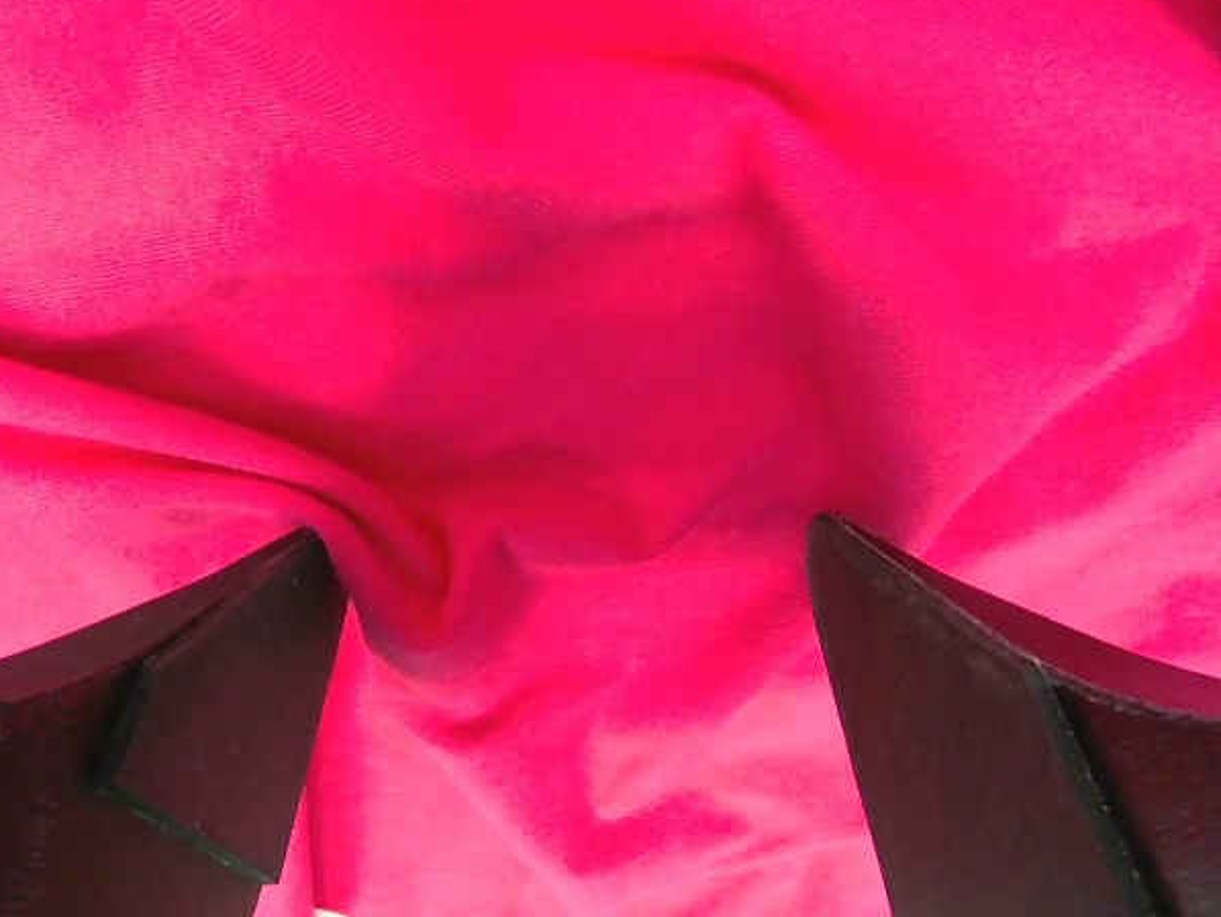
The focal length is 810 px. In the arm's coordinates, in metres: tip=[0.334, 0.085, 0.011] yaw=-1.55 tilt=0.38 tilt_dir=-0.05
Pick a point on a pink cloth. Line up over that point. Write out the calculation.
Pink cloth: pixel (542, 268)
Spot straight below the gripper: (576, 535)
Gap right in the image ≈ -0.005 m
Gap up in the image ≈ 0.051 m
Image right, in the arm's axes = (cos(yaw), sin(yaw)) = (cos(-1.55), sin(-1.55)) = (0.021, -1.000)
Image up, in the arm's axes = (-sin(yaw), cos(yaw)) = (1.000, 0.021)
Move = gap right × image right + gap up × image up = -0.005 × (0.021, -1.000) + 0.051 × (1.000, 0.021) = (0.051, 0.006) m
Target = tip + move = (0.334, 0.085) + (0.051, 0.006) = (0.385, 0.091) m
Distance to move = √(0.051² + 0.006²) = 0.051 m
Lined up before the move (within 0.02 m)? 0.051 ≥ 0.02, so no
